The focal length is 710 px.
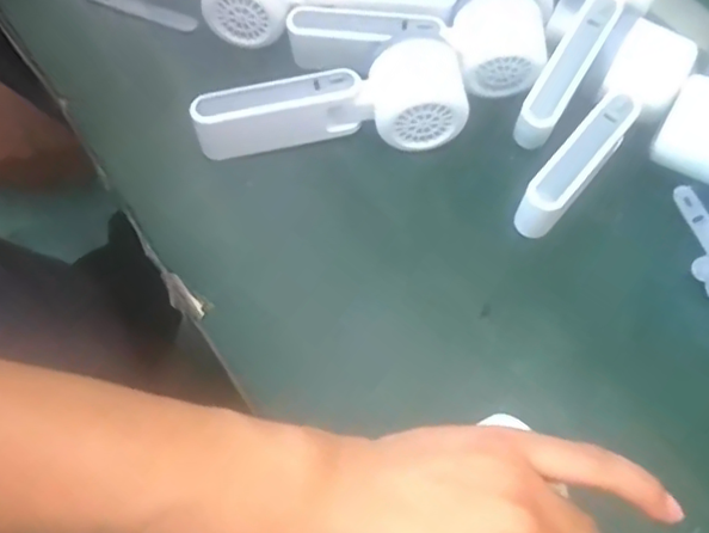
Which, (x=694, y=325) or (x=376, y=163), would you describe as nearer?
(x=694, y=325)

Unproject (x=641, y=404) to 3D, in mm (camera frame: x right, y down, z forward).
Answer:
(163, 78, 402)

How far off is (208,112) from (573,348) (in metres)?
0.257

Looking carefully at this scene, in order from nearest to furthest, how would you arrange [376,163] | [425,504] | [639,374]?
1. [425,504]
2. [639,374]
3. [376,163]

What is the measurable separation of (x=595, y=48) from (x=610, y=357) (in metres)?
0.193

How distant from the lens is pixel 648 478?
283mm

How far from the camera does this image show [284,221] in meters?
0.444

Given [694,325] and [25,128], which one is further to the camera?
[25,128]

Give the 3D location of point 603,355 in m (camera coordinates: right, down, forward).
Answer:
(0.145, 0.052, 0.413)

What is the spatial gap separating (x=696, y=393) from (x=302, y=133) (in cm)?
27.9

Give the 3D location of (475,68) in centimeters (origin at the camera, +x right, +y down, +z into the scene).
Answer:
(7.7, -12.6, 45.3)

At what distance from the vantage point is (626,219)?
442 mm

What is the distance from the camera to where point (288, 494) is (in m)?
0.278

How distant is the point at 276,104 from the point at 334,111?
3.7cm

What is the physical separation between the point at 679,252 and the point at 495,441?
21.0cm

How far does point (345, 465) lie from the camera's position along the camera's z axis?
285 mm

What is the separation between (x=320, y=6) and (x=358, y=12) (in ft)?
0.085

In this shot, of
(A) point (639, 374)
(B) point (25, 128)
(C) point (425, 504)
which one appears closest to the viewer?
(C) point (425, 504)

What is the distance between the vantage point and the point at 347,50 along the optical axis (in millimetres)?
462

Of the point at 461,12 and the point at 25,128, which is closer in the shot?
the point at 461,12

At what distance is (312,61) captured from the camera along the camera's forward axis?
476 millimetres

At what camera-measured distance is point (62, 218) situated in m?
1.106

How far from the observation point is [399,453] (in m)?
0.293
